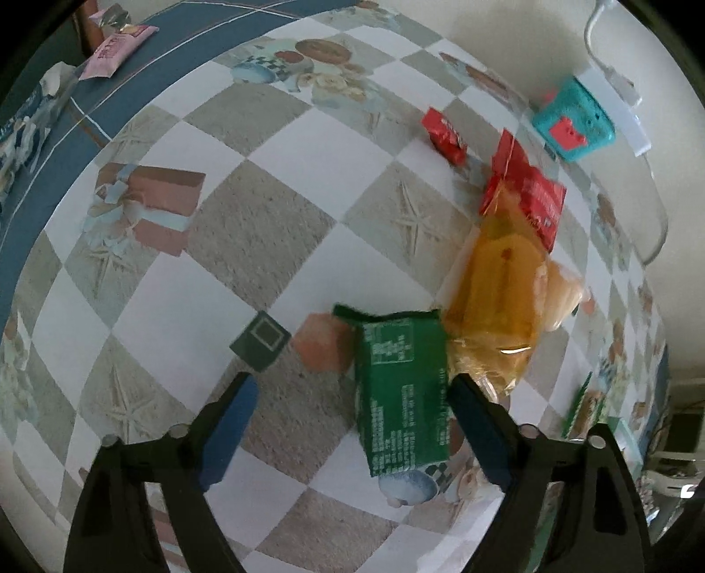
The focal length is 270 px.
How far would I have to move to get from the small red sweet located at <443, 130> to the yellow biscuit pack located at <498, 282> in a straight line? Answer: 10.5cm.
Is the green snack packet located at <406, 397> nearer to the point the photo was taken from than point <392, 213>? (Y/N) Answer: Y.
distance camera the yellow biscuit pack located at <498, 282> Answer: 12.1cm.
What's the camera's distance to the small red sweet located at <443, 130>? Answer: 14.2cm.
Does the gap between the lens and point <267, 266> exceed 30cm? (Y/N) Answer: N.
